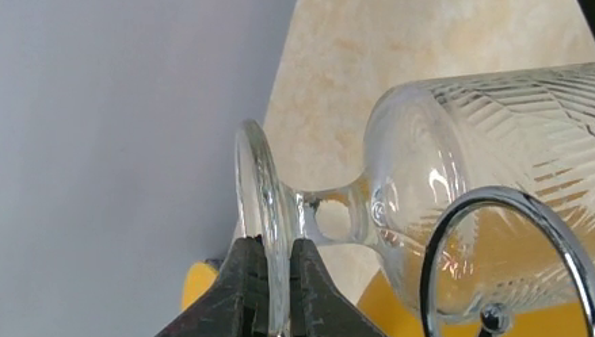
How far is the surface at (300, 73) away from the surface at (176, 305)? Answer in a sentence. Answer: It comes to 46.4 cm.
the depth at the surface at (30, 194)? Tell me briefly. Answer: Somewhere near 81.8 cm.
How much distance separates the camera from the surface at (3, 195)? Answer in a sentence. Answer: The camera is 80.2 cm from the surface at (3, 195).
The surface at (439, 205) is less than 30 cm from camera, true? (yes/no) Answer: Yes.
